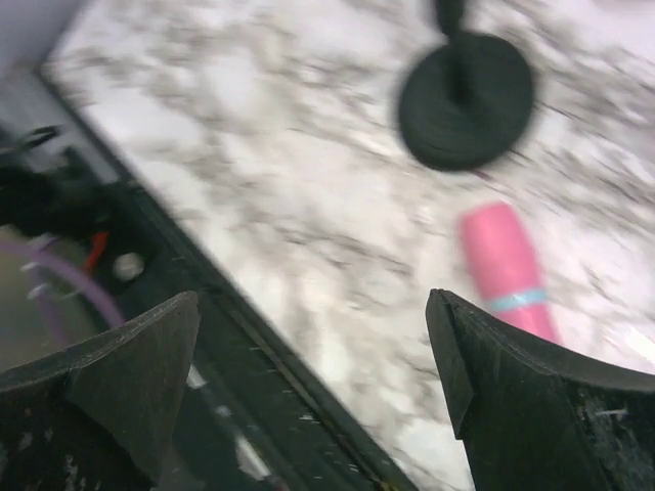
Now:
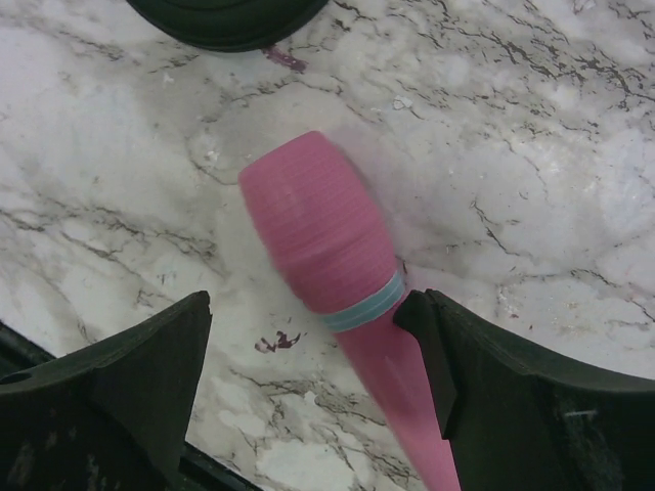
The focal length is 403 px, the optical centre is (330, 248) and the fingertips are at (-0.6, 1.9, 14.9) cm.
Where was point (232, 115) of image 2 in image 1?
[444, 197]
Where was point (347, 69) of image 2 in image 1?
[517, 184]
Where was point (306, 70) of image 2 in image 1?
[493, 181]
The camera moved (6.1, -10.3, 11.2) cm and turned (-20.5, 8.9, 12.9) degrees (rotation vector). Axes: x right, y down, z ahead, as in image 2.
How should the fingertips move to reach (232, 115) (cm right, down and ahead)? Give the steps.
Match in image 1: (444, 197)
Lens distortion: small
With the camera's turn undone = (444, 197) rotated by (20.5, -8.9, -12.9) degrees = (356, 21)
Disparity in x = 356 - 232 = 124 px
Pixels from centre = 356 - 330 = 26 px
Depth = (focal length * move right - pixels from centre * move ahead) / disparity = (403 * 6.1 - 26 * 11.2) / 124 = (2458.3 - 291.2) / 124 = 2167.1 / 124 = 17.5 cm
Right of the camera = (x - centre x) * depth / focal length = (232 - 330) * 17.5 / 403 = -4.3 cm
Down from the camera = (y - centre y) * depth / focal length = (115 - 248) * 17.5 / 403 = -5.8 cm
From the fingertips = (right, down, depth) - fingertips = (-4.3, -5.8, 17.5) - (-0.6, 1.9, 14.9) = (-3.7, -7.7, 2.6) cm
Is that point where the fingertips would close? no
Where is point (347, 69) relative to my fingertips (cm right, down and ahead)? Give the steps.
Match in image 1: (517, 184)
Lens distortion: small
With the camera's turn undone = (517, 184) rotated by (20.5, -8.9, -12.9) degrees = (430, -10)
Disparity in x = 430 - 347 = 83 px
Pixels from centre = 430 - 330 = 100 px
Depth = (focal length * move right - pixels from centre * move ahead) / disparity = (403 * 6.1 - 100 * 11.2) / 83 = (2458.3 - 1120) / 83 = 1338.3 / 83 = 16.1 cm
Right of the camera = (x - centre x) * depth / focal length = (347 - 330) * 16.1 / 403 = 0.7 cm
Down from the camera = (y - centre y) * depth / focal length = (69 - 248) * 16.1 / 403 = -7.2 cm
From the fingertips = (right, down, depth) - fingertips = (0.7, -7.2, 16.1) - (-0.6, 1.9, 14.9) = (1.3, -9.1, 1.2) cm
Is that point where the fingertips would close? no
